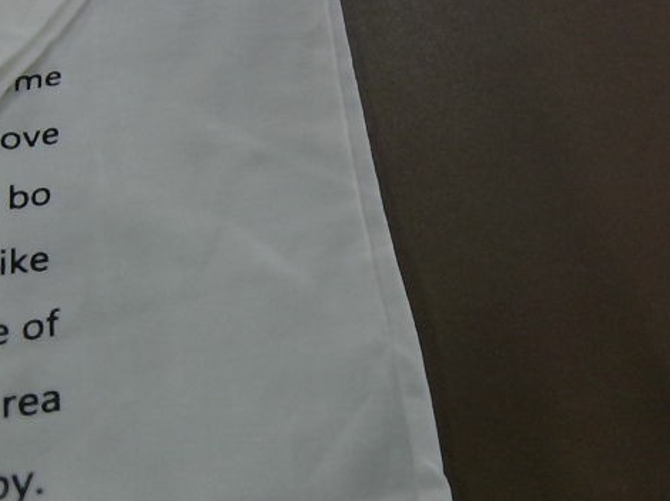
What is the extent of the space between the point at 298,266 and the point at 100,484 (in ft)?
0.278

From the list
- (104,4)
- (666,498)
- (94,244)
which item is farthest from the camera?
(104,4)

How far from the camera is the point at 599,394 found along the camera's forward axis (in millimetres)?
192

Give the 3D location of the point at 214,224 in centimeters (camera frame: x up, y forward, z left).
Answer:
(0.8, 21.0, 3.9)

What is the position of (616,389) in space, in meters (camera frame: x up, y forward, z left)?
(-0.040, 0.192, -0.080)

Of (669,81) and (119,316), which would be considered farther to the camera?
(669,81)

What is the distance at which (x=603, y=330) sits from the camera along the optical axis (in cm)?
19.7

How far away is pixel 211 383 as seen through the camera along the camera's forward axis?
0.634 feet

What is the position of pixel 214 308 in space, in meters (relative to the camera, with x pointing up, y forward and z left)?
(-0.018, 0.201, 0.037)

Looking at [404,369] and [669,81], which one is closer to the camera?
[404,369]

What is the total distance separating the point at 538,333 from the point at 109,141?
15.1 centimetres

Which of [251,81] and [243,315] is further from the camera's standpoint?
[251,81]

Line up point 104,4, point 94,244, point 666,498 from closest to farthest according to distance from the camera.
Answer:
1. point 666,498
2. point 94,244
3. point 104,4

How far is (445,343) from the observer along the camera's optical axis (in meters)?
0.197

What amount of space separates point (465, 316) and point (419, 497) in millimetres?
53

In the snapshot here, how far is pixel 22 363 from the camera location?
0.195 m

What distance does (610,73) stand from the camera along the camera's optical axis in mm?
223

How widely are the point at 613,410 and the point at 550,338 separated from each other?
0.084 ft

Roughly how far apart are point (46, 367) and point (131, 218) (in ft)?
0.174

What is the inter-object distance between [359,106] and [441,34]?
0.130ft

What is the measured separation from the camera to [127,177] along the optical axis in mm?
216

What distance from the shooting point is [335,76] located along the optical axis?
0.225 m

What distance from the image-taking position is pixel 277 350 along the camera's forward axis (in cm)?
19.5
